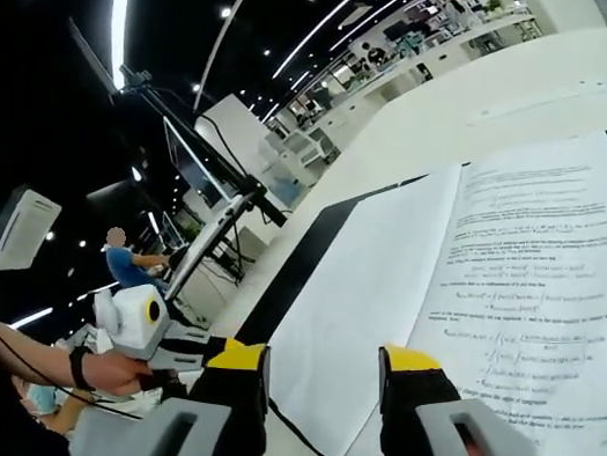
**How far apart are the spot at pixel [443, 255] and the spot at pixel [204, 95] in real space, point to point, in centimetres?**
~498.1 centimetres.

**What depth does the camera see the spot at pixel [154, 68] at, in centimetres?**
~234.9 centimetres.

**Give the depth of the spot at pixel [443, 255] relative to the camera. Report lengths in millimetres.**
~168 millimetres.

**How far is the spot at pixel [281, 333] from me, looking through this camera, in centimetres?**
~26.5 centimetres.

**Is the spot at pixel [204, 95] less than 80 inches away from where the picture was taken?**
Nope.

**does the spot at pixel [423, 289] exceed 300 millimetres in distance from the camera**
Nope.

